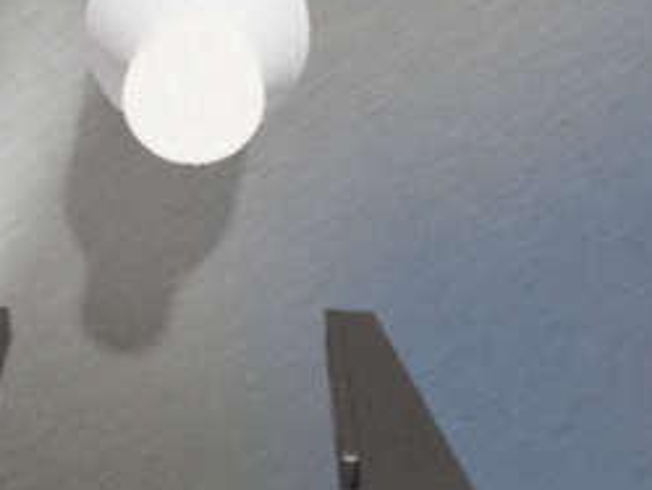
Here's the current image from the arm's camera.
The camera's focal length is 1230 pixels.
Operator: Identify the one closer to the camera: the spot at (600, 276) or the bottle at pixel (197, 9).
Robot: bottle at pixel (197, 9)
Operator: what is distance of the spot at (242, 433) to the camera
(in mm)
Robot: 473
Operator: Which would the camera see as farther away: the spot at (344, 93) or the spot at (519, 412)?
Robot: spot at (519, 412)
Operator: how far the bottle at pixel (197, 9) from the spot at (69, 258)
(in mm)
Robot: 183
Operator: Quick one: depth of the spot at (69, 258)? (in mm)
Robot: 432
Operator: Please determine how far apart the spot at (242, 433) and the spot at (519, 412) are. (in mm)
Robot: 105
